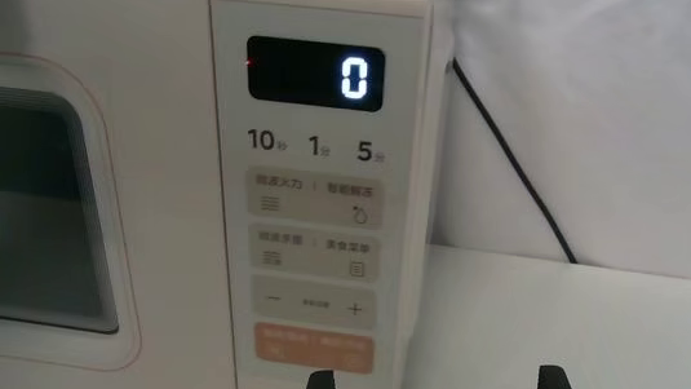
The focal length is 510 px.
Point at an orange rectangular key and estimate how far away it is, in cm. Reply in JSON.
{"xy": [313, 349], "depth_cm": 24.5}
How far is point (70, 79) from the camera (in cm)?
20.2
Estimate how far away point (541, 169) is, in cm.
49.6
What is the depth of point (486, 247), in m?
0.54
